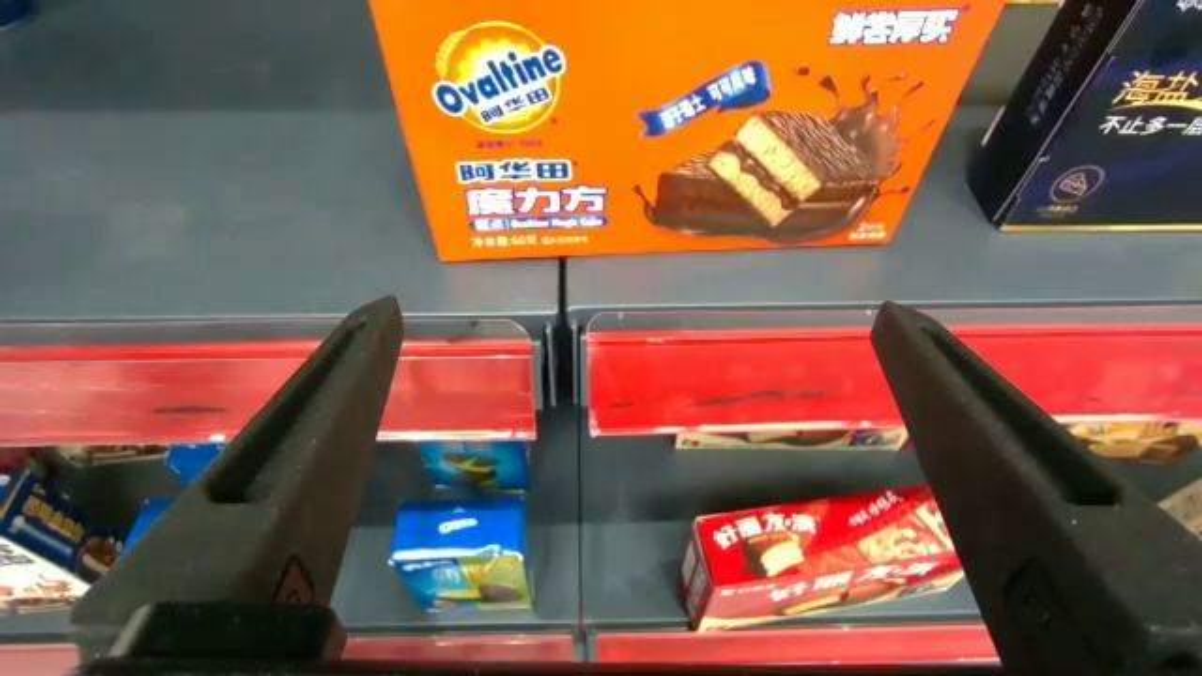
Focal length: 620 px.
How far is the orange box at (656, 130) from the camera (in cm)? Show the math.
Actual span: about 17.6 cm
Endpoints: (404, 130), (940, 130)
Span in the image = 940 - 404 = 536 px
Distance = focal length * actual span / span in the image = 620 * 17.6 / 536 = 20.4 cm
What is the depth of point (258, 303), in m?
0.227
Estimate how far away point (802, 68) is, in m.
0.186
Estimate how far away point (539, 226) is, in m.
0.230
